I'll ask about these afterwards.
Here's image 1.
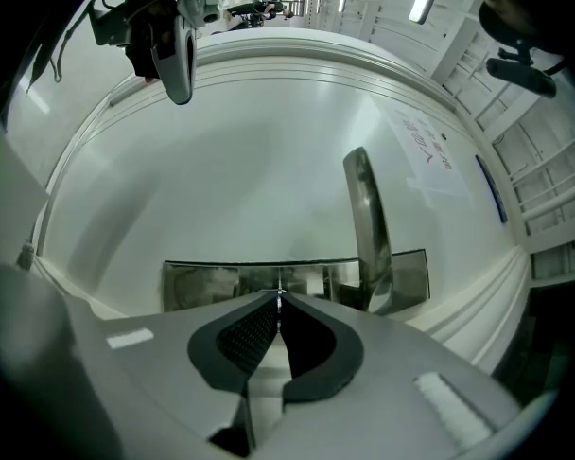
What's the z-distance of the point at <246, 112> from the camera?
approximately 8.2 inches
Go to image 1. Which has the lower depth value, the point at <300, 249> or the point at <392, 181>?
the point at <300, 249>
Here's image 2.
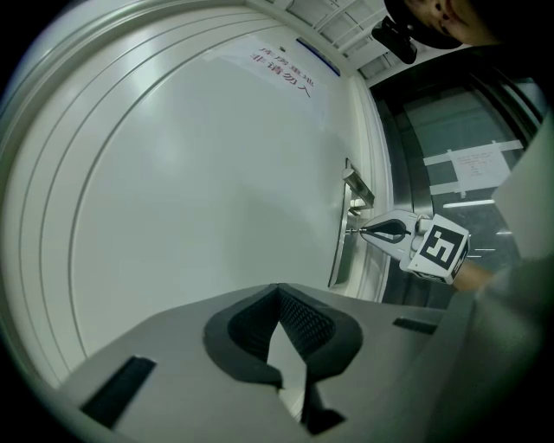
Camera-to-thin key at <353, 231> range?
approximately 11.5 inches
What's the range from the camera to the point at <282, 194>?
approximately 8.2 inches
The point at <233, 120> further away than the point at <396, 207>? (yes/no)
no
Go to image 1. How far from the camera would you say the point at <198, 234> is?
approximately 5.9 inches
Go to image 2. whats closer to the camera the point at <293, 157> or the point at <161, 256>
the point at <161, 256>
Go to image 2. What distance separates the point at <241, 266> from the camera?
approximately 6.6 inches
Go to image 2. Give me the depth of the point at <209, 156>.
approximately 6.0 inches
